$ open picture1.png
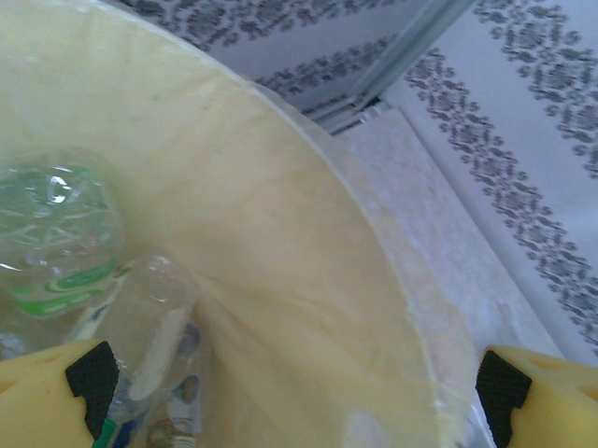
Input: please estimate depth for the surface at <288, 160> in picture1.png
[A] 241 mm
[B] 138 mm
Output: B
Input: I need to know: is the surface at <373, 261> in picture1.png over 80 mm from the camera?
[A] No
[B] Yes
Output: B
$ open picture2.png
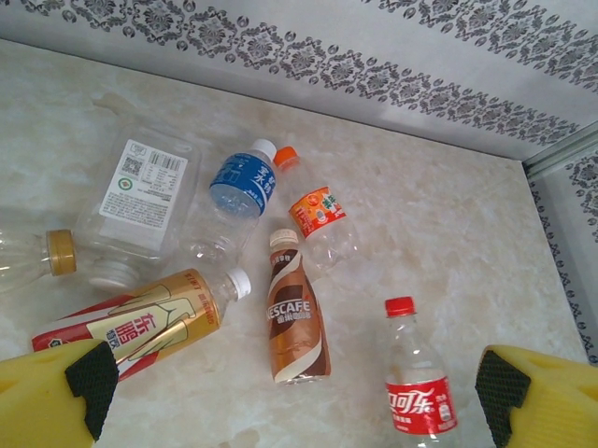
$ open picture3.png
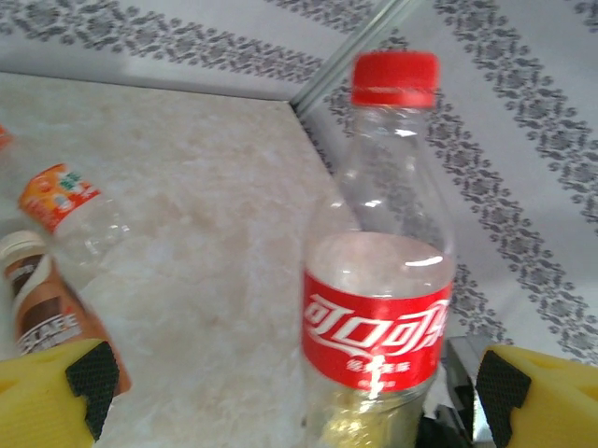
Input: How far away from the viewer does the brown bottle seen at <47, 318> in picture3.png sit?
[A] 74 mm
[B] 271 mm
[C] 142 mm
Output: B
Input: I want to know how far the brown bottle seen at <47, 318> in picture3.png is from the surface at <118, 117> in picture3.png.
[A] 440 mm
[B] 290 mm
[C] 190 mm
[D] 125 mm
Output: B
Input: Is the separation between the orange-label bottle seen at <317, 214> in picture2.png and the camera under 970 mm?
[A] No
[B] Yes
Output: B
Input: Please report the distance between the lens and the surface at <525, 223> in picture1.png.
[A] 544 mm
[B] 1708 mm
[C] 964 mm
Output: A
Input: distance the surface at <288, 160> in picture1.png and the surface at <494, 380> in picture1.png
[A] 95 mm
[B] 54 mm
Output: A
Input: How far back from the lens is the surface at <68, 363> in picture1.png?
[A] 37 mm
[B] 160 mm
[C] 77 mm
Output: C
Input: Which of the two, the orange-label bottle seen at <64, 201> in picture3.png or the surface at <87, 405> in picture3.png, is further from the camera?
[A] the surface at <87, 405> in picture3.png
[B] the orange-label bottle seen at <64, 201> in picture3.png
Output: B
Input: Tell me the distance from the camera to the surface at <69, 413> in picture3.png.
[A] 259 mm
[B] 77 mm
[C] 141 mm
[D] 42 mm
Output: B
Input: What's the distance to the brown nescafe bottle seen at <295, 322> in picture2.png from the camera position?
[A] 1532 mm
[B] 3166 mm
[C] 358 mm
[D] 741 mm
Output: C
